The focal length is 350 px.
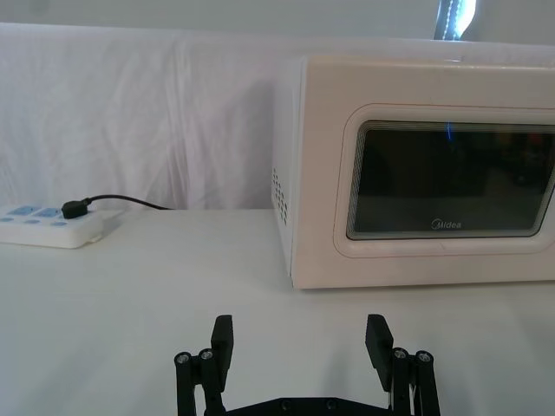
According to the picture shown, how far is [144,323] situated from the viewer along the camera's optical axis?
13.43 inches

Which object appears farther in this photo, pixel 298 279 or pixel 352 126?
pixel 298 279

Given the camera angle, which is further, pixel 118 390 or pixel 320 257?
pixel 320 257

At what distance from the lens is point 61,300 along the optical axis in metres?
0.371

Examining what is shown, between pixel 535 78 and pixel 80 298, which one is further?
pixel 80 298

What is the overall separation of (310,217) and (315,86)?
0.129 meters

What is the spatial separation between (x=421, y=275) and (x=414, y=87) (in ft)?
0.697

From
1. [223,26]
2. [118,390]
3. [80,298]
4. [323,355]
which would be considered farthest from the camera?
[223,26]

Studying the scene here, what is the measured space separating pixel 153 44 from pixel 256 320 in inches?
19.91

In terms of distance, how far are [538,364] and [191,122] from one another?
60.2cm

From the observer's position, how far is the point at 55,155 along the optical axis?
2.126ft

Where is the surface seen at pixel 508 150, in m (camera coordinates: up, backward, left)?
(0.060, -0.354, -0.237)

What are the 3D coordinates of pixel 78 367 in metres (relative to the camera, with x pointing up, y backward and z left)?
(-0.134, -0.287, 0.170)

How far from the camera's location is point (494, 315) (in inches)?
14.45

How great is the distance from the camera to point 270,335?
33.2cm

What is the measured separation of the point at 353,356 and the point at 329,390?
4.5cm

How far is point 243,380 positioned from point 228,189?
17.98 inches

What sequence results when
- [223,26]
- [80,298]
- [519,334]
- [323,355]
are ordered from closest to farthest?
[323,355] < [519,334] < [80,298] < [223,26]

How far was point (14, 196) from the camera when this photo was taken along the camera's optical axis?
675mm

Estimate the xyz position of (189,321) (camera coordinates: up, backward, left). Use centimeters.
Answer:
(-11.5, -34.7, 9.2)

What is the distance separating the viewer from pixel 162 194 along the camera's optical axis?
687 millimetres

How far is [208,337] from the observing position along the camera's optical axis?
1.072ft

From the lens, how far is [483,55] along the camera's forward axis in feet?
2.141
